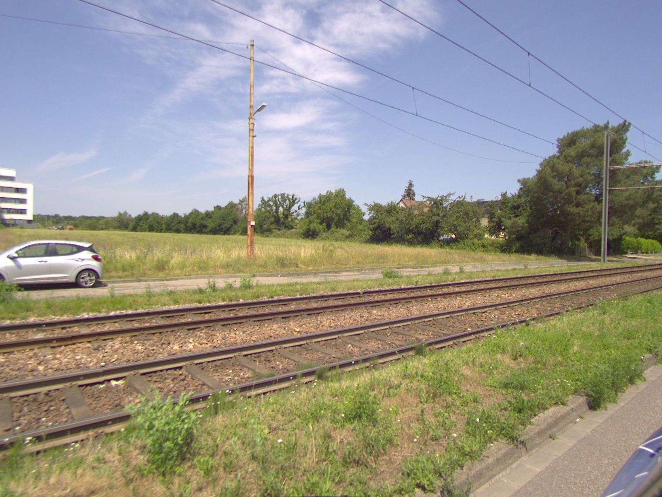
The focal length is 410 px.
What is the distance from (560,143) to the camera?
5049 cm

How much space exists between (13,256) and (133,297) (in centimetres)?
498

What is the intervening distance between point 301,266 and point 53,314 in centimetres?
1417

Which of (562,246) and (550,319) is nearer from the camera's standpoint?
(550,319)

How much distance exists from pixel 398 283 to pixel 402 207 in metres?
52.3

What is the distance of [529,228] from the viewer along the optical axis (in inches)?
1898

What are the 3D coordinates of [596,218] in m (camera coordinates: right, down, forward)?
(26.53, -2.91, 41.65)

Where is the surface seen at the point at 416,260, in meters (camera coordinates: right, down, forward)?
(5.72, 0.77, 27.64)

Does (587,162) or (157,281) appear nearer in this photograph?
(157,281)

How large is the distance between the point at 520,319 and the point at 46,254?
13.3 metres

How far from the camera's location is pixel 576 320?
766cm

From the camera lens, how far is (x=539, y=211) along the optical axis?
47305 mm

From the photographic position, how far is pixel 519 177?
50358 millimetres

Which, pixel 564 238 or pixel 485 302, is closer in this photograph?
pixel 485 302

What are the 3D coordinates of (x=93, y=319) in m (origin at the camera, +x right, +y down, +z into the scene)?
(-4.68, 1.36, 8.01)

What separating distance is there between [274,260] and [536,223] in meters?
37.9

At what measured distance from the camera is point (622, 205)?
133 ft

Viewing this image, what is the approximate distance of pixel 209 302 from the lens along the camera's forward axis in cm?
1051

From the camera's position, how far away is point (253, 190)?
69.6ft

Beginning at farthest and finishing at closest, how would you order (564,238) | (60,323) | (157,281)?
(564,238) > (157,281) > (60,323)

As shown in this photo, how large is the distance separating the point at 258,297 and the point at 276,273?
27.6 feet

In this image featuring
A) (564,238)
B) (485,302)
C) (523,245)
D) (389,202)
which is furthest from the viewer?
(389,202)

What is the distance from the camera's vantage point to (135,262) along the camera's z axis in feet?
56.9
